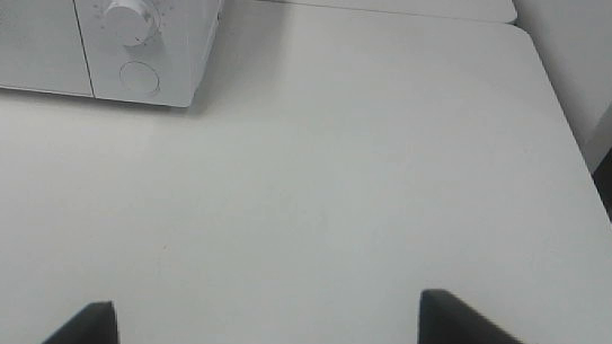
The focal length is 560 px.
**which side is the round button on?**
Left.

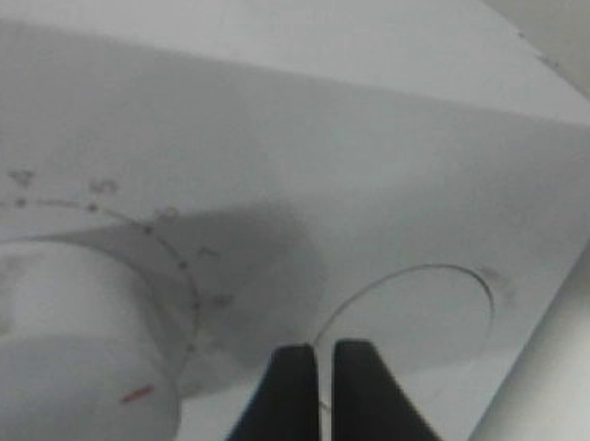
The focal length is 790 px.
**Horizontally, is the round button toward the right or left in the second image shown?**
Left.

